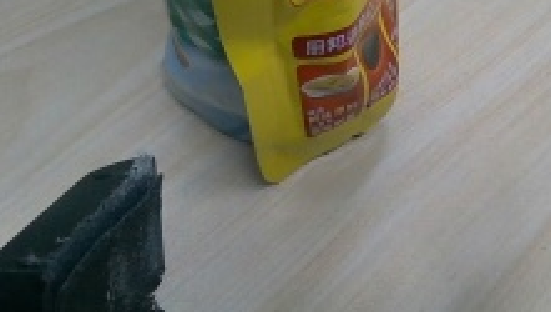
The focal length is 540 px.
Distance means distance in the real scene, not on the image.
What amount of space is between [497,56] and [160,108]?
11.4 cm

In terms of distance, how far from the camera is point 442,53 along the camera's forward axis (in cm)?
18.2

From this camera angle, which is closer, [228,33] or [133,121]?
[228,33]

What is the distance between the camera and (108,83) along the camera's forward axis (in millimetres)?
179

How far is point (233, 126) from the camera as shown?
0.158m

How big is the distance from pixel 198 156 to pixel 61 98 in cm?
5.0

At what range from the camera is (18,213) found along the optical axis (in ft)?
0.507

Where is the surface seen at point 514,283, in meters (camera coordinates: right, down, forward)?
(0.063, 0.034, 0.137)

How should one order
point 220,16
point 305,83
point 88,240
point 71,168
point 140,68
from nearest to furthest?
point 88,240
point 220,16
point 305,83
point 71,168
point 140,68

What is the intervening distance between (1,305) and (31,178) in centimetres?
10.3

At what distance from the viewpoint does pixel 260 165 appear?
0.146 metres

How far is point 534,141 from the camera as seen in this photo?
16.2 cm

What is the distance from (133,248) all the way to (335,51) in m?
0.065

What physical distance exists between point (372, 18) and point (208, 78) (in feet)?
0.145

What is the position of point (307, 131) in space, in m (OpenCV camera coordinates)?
(0.009, -0.007, 0.143)

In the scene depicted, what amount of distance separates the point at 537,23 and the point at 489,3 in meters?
0.019

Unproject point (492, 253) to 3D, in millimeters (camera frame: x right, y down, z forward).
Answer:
(59, 26, 142)

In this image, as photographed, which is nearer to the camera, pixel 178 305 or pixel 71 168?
pixel 178 305

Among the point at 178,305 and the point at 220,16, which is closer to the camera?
the point at 220,16

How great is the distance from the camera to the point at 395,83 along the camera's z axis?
15.4 centimetres

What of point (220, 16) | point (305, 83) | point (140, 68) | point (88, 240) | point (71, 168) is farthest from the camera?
point (140, 68)

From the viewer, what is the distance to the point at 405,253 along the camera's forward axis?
14.3 cm

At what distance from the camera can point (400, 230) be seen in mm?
147
